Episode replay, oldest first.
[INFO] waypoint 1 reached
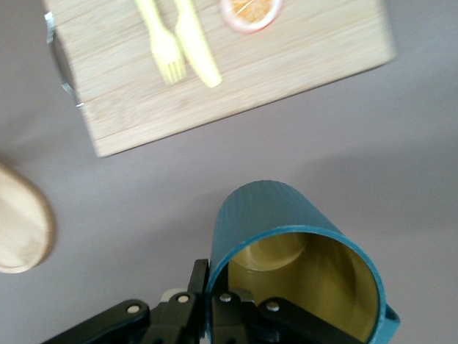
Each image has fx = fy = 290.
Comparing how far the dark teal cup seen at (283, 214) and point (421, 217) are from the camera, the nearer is the dark teal cup seen at (283, 214).
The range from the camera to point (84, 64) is 32 cm.
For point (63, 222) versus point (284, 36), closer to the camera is point (284, 36).
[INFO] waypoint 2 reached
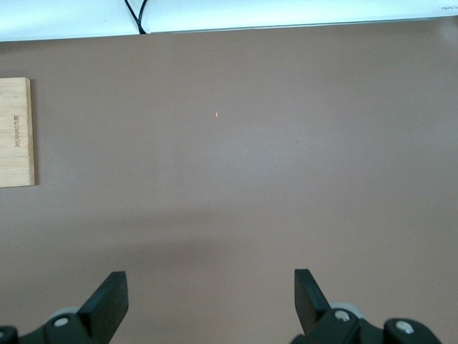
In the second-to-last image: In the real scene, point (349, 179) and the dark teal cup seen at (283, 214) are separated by 19 cm, point to point.
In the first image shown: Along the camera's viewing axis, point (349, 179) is 30 cm out.
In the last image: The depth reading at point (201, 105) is 64 cm.
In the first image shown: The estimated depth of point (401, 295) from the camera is 31 cm.
